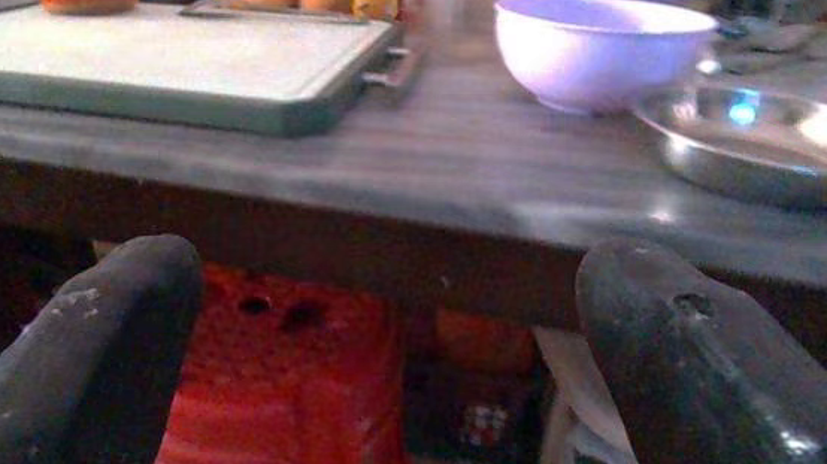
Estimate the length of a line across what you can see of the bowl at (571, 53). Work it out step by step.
Physical size ≈ 12.6 cm
Endpoints: (498, 48), (695, 63)
Size in pixels = √((695 − 498)² + (63 − 48)²) = 198 px
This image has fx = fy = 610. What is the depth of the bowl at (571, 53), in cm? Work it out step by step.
Distance = focal length × physical size / size in pixels = 610 × 12.6 / 198 = 38.8 cm
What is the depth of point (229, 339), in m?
0.625
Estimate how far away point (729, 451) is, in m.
0.064
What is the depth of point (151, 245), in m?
0.088
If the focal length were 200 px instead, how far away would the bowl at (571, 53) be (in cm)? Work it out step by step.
Distance = focal length × physical size / size in pixels = 200 × 12.6 / 198 = 12.7 cm
